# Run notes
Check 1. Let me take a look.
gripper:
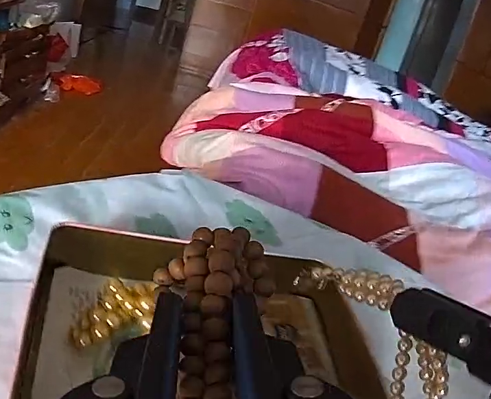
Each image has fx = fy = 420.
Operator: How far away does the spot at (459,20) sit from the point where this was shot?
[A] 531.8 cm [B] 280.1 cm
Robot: B
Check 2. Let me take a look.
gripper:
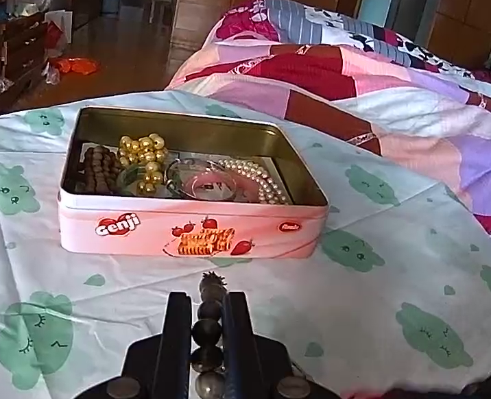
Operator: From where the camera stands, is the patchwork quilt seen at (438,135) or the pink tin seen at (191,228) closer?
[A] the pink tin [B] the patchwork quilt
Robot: A
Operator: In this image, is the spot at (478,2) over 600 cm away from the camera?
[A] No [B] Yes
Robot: A
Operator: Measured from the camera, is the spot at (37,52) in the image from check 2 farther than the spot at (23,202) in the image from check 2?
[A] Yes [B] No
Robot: A
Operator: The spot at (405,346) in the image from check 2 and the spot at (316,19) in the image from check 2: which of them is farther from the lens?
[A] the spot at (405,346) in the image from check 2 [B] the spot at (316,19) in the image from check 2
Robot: B
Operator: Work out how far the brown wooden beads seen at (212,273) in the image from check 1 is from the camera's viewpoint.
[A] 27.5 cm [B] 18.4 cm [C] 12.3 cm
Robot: C
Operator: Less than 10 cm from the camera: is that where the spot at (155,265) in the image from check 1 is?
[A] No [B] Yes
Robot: A
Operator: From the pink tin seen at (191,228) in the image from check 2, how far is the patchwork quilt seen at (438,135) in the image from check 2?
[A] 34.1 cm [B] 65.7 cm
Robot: B
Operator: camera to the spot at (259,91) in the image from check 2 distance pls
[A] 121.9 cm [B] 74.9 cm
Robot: B
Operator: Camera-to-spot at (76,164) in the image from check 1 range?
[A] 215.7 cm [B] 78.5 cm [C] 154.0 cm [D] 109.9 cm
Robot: C
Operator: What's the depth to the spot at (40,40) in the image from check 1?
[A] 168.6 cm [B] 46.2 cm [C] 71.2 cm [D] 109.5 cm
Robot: A
